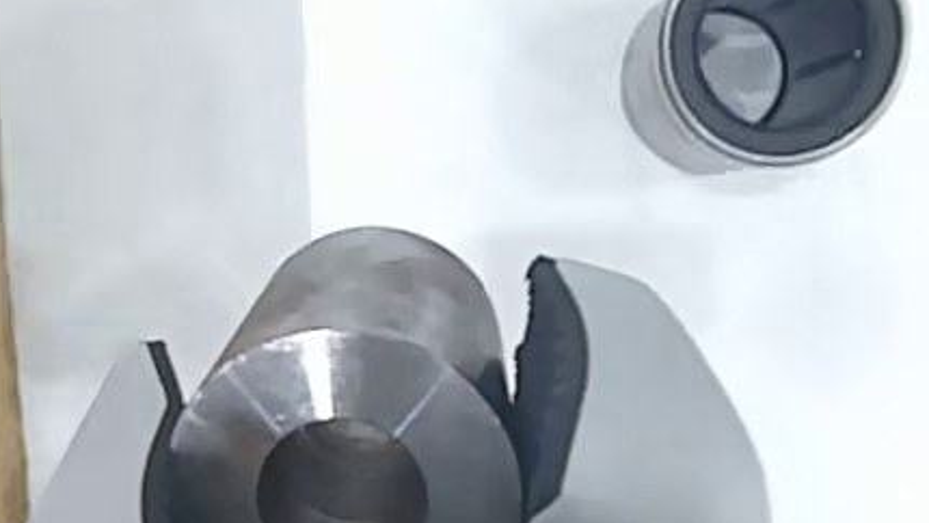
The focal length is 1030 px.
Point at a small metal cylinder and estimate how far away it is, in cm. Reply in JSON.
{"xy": [342, 454], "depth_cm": 11.1}
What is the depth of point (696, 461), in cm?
9.8
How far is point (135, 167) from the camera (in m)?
0.314
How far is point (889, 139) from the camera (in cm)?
27.9
